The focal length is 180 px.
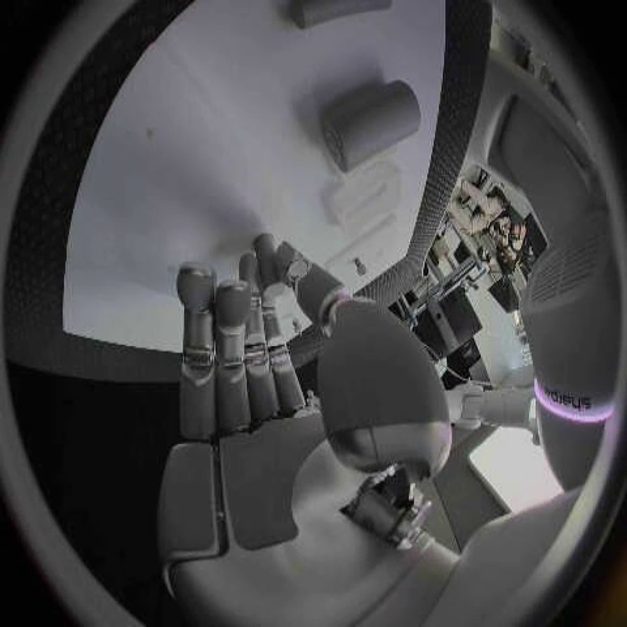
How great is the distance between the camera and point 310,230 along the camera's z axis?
0.164 metres

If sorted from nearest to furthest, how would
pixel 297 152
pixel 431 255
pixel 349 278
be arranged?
pixel 297 152 → pixel 349 278 → pixel 431 255

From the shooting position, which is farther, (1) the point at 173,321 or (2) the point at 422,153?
(1) the point at 173,321

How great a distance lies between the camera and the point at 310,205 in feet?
0.461

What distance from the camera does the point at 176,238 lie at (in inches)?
4.05

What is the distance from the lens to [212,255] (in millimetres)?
132

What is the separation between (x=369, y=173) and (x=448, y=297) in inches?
53.12

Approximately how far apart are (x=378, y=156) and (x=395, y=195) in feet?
0.208

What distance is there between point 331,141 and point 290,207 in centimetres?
5.5

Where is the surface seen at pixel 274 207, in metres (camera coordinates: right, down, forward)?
(-0.027, -0.067, 0.127)

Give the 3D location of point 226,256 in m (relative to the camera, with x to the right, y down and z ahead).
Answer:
(-0.073, -0.040, 0.141)

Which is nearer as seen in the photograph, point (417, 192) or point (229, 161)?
point (229, 161)

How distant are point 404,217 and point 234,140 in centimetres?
23.0

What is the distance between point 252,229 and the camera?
0.133 metres

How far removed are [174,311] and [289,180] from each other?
156 mm

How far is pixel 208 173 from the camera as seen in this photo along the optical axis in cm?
8.3

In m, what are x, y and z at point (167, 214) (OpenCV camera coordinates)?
(-0.095, -0.052, 0.087)

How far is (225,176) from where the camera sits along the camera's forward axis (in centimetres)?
9.1

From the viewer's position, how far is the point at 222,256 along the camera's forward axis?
0.455 feet

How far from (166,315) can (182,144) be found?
144 millimetres

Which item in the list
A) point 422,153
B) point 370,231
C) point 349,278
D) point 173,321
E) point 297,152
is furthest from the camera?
point 349,278

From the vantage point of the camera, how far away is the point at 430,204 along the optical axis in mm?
227

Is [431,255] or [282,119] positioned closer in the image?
[282,119]
